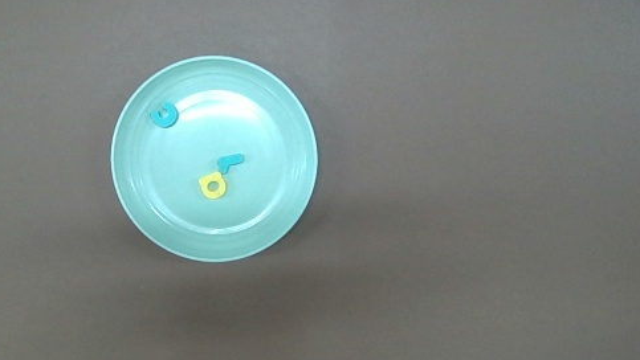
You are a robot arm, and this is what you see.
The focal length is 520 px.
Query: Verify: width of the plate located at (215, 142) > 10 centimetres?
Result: Yes.
